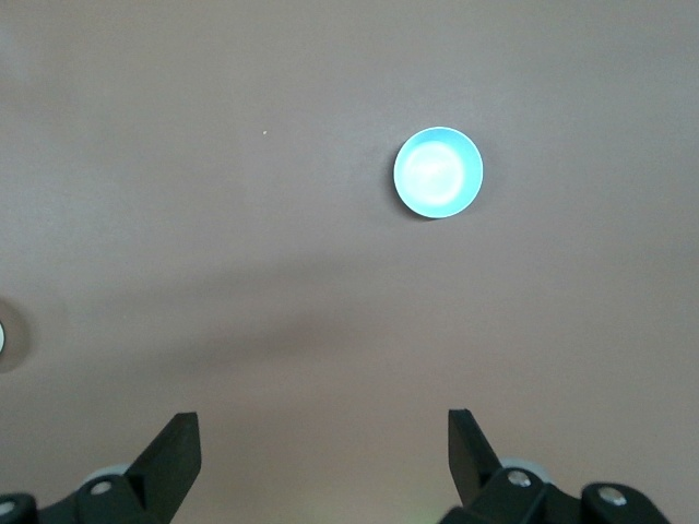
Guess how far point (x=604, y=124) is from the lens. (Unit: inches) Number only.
23.4
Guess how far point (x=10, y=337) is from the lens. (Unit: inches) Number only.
24.9
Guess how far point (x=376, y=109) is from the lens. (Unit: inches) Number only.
23.2
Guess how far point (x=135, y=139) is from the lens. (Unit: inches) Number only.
23.3
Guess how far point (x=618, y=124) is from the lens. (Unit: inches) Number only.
23.4
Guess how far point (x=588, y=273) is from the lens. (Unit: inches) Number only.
24.6
